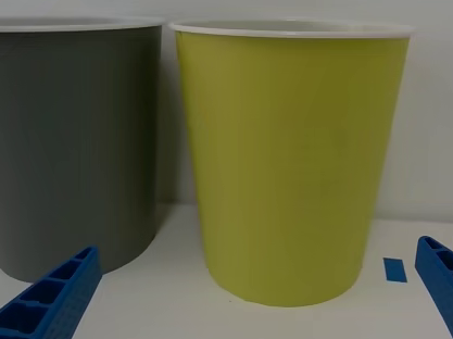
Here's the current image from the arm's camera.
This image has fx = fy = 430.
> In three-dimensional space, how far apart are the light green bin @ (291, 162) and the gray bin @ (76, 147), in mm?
In the real scene, the light green bin @ (291, 162) and the gray bin @ (76, 147) are separated by 176 mm, point to point.
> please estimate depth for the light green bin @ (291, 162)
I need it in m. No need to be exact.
The light green bin @ (291, 162) sits 0.31 m from the camera.
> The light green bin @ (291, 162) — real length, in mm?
The actual length of the light green bin @ (291, 162) is close to 278 mm.
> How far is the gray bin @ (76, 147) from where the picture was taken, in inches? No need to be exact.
Along the camera's viewing axis, the gray bin @ (76, 147) is 14 in out.
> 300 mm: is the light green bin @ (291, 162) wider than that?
nope
